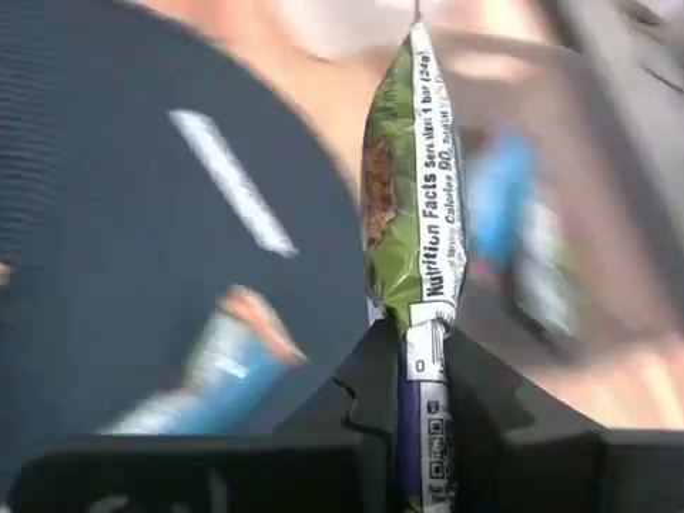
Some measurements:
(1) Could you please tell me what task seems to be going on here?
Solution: Moving wrapped snack bars
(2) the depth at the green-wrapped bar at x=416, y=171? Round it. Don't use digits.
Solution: Four inches.
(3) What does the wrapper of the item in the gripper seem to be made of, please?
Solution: Thin, shiny plastic film
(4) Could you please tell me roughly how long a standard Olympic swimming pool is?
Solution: A standard Olympic swimming pool is 50 metres long.
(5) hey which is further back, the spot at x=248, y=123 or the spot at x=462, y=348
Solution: The spot at x=248, y=123.
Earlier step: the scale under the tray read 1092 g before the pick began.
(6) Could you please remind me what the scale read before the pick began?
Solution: 1092 g
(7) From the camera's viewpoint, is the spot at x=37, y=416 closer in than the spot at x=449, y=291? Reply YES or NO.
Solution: NO.
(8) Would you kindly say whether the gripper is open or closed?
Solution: Closed on an item
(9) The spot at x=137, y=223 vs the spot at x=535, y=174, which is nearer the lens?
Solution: The spot at x=137, y=223.
